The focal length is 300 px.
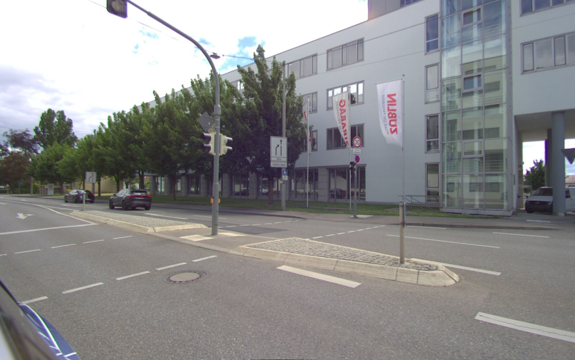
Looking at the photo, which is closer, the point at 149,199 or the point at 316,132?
the point at 149,199

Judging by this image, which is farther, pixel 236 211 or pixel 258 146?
pixel 258 146

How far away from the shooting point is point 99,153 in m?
36.1

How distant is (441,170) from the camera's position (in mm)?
21811

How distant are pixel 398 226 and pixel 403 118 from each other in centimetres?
854

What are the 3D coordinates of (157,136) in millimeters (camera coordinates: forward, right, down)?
(33857, -14219, -4721)

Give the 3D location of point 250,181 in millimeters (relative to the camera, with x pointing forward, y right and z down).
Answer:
(41030, -4446, 386)

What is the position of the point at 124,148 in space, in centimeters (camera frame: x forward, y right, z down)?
(3617, -1916, -354)

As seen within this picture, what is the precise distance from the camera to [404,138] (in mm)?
17752

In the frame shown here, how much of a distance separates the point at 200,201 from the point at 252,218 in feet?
60.6

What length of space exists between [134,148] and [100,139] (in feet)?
40.8

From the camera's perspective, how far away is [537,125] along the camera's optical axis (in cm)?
2336

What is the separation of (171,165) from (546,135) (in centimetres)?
3690

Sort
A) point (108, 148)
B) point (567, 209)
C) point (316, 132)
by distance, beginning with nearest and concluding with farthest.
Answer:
1. point (567, 209)
2. point (316, 132)
3. point (108, 148)

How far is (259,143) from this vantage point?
844 inches

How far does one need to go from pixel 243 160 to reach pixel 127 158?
837 inches

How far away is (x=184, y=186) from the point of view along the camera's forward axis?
143ft

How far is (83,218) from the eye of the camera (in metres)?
14.3

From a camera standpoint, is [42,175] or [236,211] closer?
[236,211]

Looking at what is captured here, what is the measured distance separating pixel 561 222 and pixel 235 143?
17.9 m

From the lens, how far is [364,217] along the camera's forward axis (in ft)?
49.9

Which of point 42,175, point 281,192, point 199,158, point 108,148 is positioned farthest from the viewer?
point 42,175

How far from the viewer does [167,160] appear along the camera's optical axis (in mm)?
31776
